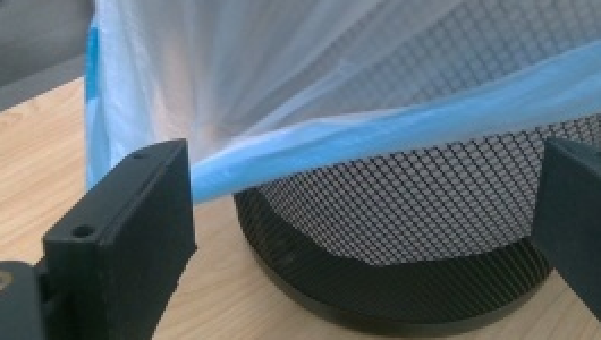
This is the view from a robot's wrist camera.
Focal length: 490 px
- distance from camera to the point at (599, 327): 24cm
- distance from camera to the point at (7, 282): 7cm
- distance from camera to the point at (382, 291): 22cm
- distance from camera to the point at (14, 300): 6cm
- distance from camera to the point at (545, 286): 25cm
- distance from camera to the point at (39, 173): 33cm
